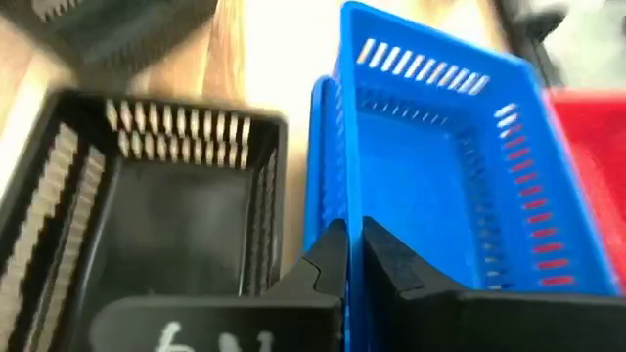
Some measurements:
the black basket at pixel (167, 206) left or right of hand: left
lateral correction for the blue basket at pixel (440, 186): 2.7 inches to the right
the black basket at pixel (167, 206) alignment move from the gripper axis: 4.3 inches to the left, then 1.4 inches down
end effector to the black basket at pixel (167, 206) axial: 3.6 inches
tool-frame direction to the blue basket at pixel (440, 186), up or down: down
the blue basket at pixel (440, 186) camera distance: 7.9 inches
